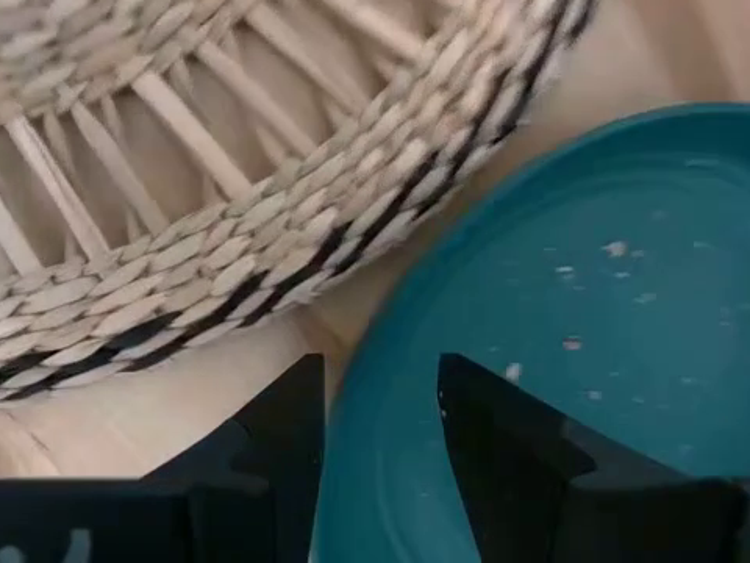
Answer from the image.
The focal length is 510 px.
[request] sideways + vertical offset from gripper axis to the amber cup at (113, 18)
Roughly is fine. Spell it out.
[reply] Not in the image
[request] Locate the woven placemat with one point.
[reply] (78, 186)
